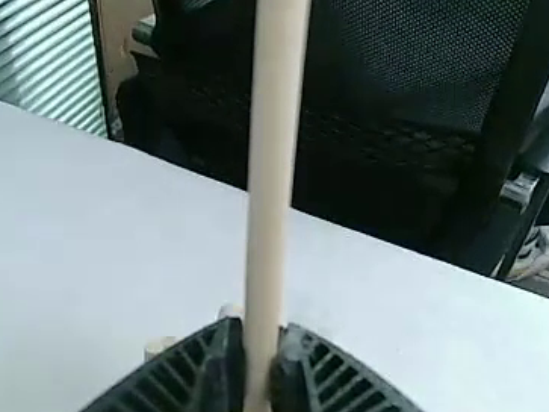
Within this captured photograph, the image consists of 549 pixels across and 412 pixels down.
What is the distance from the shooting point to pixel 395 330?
419mm

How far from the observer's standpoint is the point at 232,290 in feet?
1.430

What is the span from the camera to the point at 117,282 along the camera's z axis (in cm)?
43.3

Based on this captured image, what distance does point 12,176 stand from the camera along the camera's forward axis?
1.627ft

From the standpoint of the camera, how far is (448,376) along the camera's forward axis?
1.305ft

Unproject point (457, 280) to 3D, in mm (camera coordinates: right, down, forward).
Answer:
(120, 49, 451)

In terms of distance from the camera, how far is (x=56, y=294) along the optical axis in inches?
16.62

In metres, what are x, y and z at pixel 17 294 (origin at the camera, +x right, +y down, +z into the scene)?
(-0.157, 0.054, 0.419)

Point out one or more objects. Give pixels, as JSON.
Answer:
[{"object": "upright chopstick", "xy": [279, 103]}]

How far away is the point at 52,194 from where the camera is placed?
48.6 centimetres

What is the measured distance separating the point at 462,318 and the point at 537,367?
0.051 m

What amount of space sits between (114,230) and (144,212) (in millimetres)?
26

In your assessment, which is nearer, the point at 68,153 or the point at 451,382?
the point at 451,382

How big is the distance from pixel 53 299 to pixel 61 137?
161mm

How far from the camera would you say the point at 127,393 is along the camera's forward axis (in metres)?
0.105

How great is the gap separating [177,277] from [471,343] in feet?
0.614
